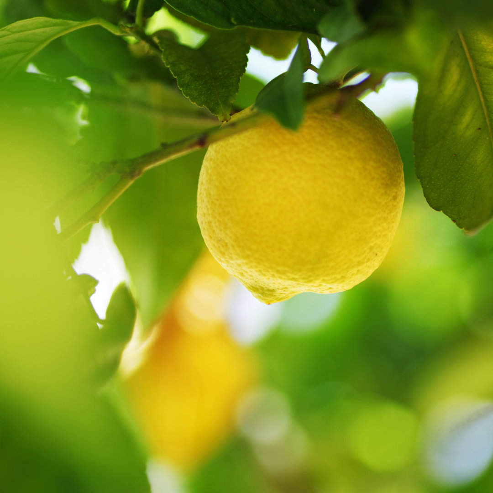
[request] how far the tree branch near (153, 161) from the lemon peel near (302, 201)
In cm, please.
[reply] 5.0
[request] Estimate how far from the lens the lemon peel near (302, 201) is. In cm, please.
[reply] 22.5
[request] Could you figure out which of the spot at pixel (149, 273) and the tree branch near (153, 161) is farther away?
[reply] spot at pixel (149, 273)
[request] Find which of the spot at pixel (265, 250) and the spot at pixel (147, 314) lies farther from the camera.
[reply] spot at pixel (147, 314)
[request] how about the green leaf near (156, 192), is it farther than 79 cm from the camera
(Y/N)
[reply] N
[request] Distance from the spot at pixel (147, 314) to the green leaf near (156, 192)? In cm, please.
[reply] 5.8
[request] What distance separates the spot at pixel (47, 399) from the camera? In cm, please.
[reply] 19.6
